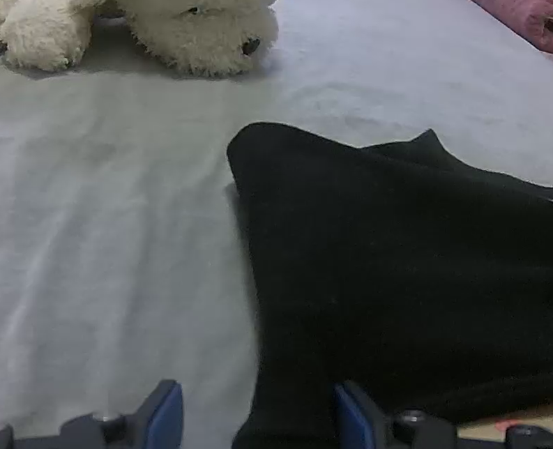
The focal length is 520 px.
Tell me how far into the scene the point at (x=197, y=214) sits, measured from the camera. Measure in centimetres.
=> 24 cm
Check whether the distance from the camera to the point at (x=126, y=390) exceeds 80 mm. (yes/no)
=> Yes
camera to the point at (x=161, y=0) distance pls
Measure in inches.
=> 13 in
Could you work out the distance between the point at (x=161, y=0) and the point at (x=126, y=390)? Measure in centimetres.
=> 28 cm
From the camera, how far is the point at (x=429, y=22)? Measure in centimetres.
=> 67 cm
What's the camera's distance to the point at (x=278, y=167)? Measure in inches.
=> 9 in
